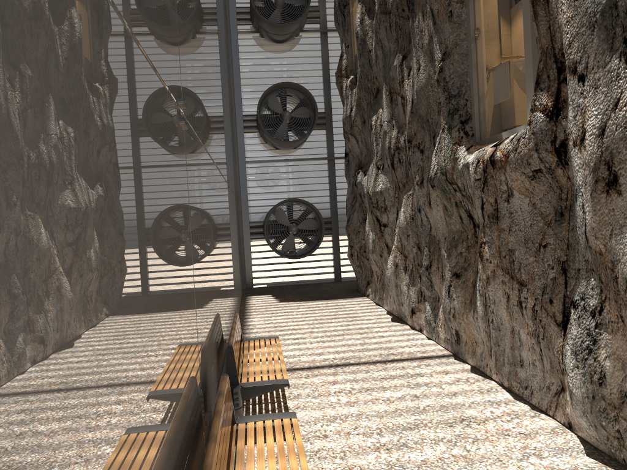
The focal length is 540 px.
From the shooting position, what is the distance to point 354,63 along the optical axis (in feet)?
42.3

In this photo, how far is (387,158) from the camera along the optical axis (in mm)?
9759

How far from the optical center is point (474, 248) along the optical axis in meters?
6.43

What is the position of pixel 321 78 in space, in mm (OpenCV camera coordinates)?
(222, -4537, 15749)

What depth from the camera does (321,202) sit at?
1566 cm

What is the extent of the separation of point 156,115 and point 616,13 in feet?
9.99

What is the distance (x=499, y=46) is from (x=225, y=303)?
4.32 meters

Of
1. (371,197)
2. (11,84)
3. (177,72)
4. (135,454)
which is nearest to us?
(11,84)

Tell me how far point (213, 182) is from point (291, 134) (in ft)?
30.3

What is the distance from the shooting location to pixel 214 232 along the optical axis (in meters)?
5.29

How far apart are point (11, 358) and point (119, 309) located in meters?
0.67

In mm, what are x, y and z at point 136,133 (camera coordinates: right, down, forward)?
(-606, -348, 1855)

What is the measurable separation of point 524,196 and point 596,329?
1.47 m

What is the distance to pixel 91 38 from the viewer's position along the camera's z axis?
138 centimetres

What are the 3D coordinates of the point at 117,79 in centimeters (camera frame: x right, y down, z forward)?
(-59, -47, 163)

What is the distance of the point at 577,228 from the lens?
4175mm

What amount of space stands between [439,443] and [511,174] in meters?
2.46

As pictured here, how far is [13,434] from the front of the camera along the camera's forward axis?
2.68 ft

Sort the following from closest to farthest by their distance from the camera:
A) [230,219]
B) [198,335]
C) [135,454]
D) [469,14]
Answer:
[135,454] < [198,335] < [469,14] < [230,219]

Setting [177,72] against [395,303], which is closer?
[177,72]

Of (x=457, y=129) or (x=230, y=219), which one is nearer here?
(x=457, y=129)

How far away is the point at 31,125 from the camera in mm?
958

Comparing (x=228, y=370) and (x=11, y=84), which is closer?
(x=11, y=84)
